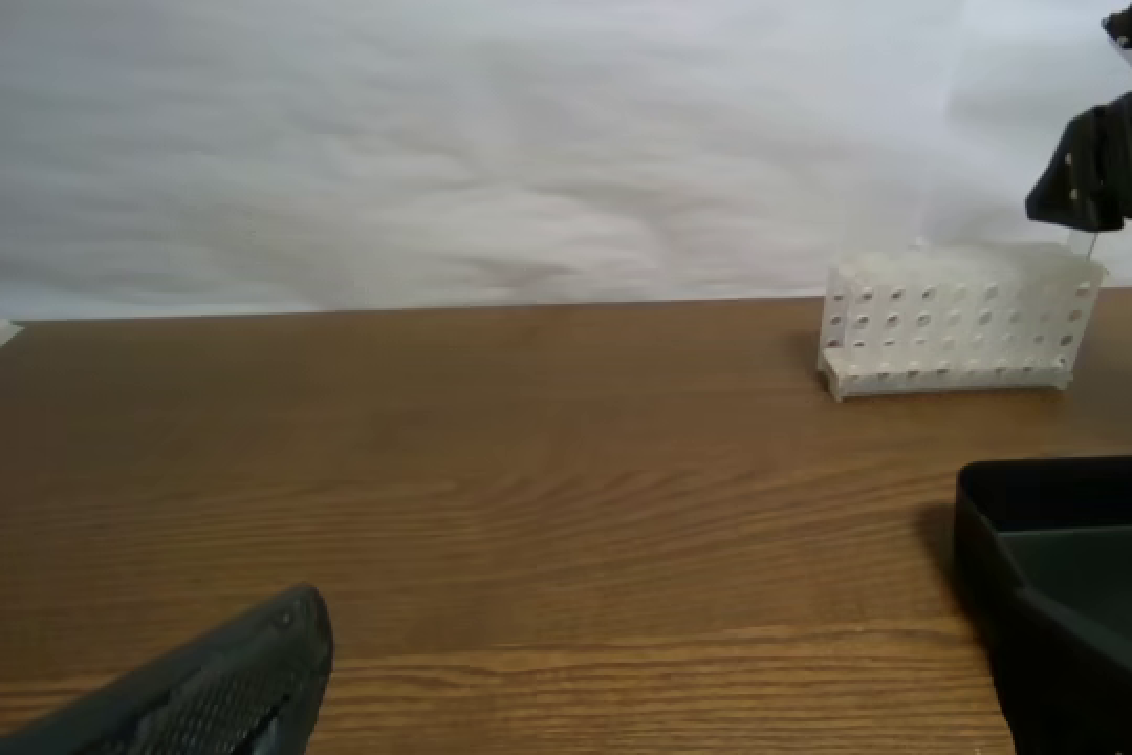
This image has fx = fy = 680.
The white perforated rack at column 956, row 317 is roughly 10.1 cm across.
The white perforated rack at column 956, row 317 appears at a camera distance of 46.3 cm.
Physically, the white perforated rack at column 956, row 317 is about 18.2 cm in length.
